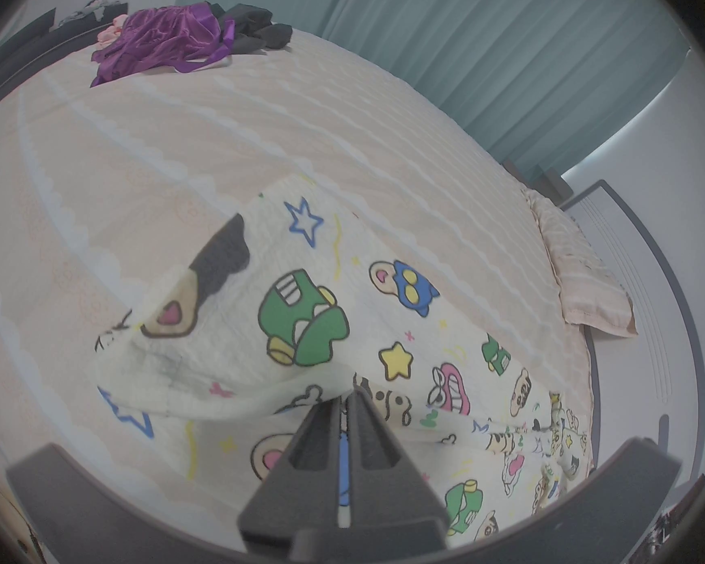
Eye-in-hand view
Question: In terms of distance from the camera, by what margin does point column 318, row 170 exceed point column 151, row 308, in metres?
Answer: Looks like 0.094 meters.

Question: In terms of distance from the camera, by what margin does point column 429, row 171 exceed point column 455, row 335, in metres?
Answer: Looks like 0.128 meters.

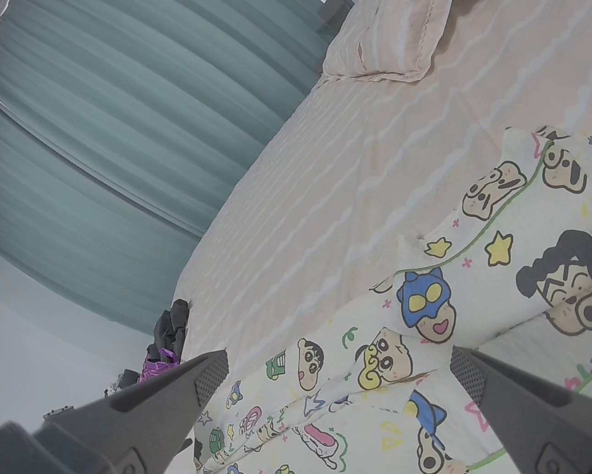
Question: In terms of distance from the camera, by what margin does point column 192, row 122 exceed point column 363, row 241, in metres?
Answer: Looks like 1.108 meters.

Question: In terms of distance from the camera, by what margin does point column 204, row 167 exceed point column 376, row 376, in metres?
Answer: Looks like 1.392 meters.

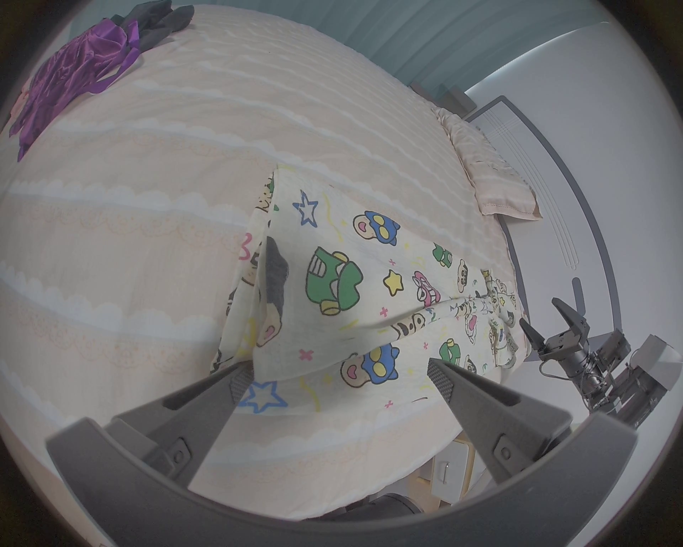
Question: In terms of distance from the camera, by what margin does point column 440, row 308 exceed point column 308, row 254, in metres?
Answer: Looks like 0.045 meters.

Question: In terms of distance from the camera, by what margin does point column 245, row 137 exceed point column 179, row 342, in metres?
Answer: Looks like 0.055 meters.

